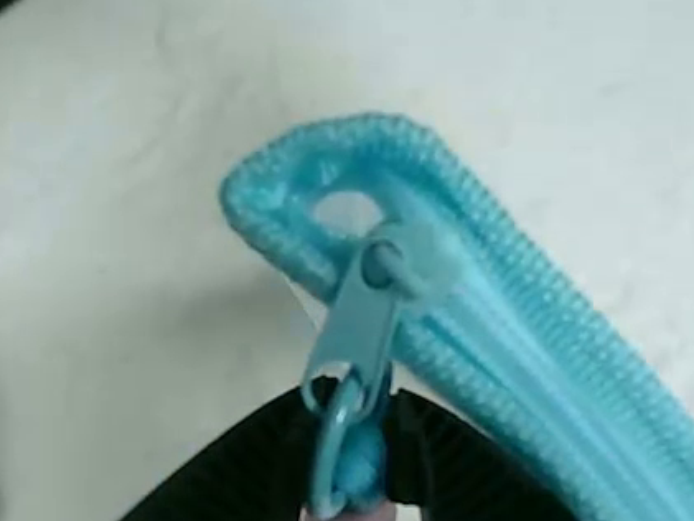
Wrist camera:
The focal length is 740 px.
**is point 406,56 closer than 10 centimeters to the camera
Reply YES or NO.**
NO

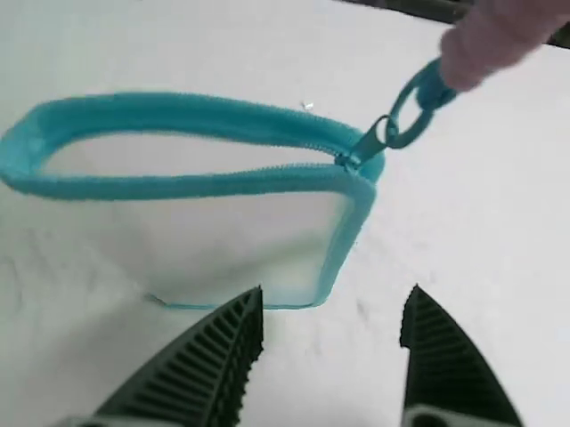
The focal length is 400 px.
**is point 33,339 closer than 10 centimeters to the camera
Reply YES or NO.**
NO

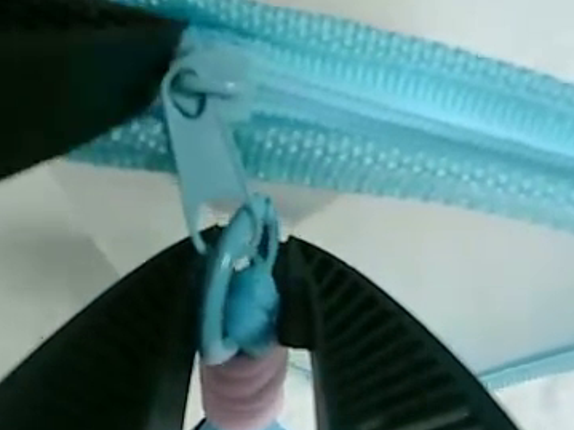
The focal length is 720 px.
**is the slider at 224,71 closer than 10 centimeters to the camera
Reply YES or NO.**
NO

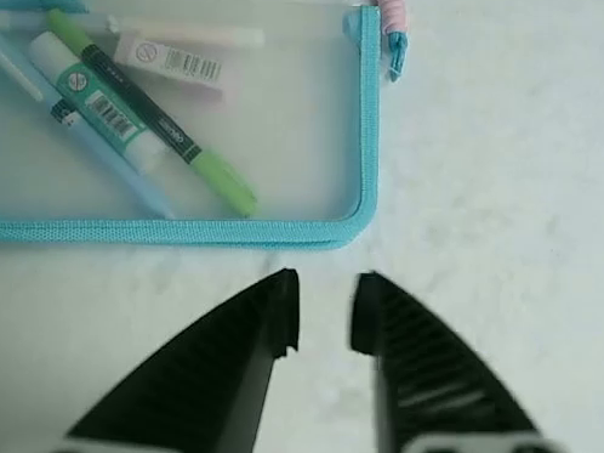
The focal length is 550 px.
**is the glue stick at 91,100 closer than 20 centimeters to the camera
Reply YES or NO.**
NO

